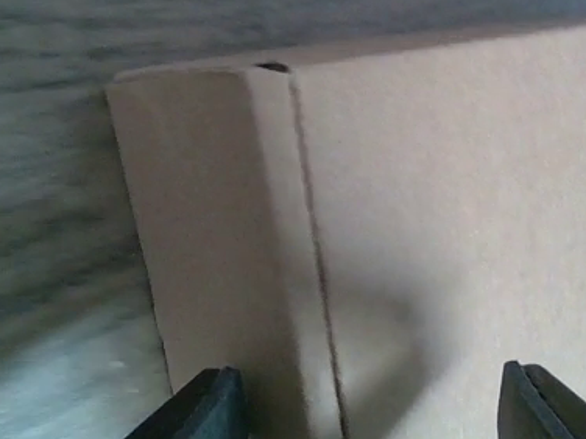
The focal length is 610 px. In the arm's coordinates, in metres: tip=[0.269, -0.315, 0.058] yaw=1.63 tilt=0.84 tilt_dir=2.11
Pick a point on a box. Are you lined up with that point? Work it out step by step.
Box: pixel (385, 220)
Spot straight below the gripper: (373, 401)
Gap right in the image ≈ 0.001 m
Gap up in the image ≈ 0.029 m
Image right, in the arm's axes = (cos(yaw), sin(yaw)) = (cos(1.63), sin(1.63)) = (-0.059, 0.998)
Image up, in the arm's axes = (-sin(yaw), cos(yaw)) = (-0.998, -0.059)
Move = gap right * image right + gap up * image up = 0.001 * (-0.059, 0.998) + 0.029 * (-0.998, -0.059) = (-0.029, -0.001) m
Target = tip + move = (0.269, -0.315) + (-0.029, -0.001) = (0.240, -0.316) m
Length of the move = sqrt((-0.029)^2 + (-0.001)^2) = 0.029 m
Lined up (within 0.02 m)? 0.029 >= 0.02, so no
